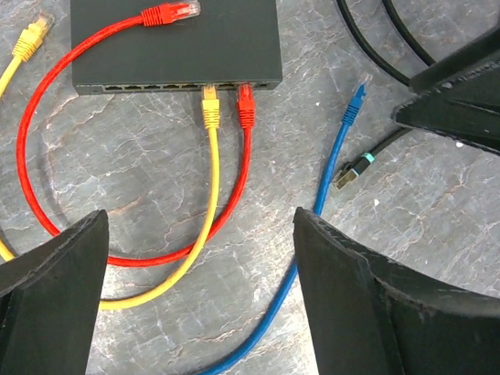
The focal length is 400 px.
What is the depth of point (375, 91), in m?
0.34
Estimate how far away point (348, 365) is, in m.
0.09
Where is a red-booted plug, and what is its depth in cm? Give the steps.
Location: (159, 16)
Edge pixels: (143, 18), (199, 6)
Size in pixels = sqrt((199 - 143)^2 + (18 - 6)^2) = 57 px
True size ≈ 4.2 cm
Depth = focal length * true size / size in pixels = 400 * 4.2 / 57 = 29.5 cm
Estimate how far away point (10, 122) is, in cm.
30.1
